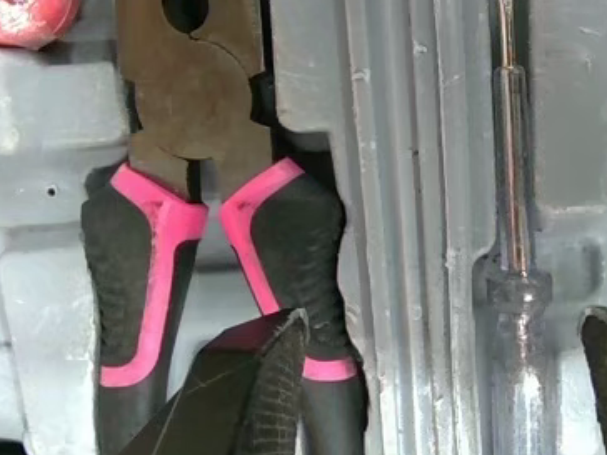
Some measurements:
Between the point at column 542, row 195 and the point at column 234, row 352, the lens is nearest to the point at column 234, row 352.
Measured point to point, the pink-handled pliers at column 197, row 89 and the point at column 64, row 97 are 1.0 inches apart.
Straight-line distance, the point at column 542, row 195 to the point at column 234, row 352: 2.6 inches.
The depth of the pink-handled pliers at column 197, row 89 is 4.9 inches.
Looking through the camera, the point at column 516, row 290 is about 5.0 inches away.
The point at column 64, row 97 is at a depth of 5.1 inches.
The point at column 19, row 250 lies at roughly 5.4 inches from the camera.
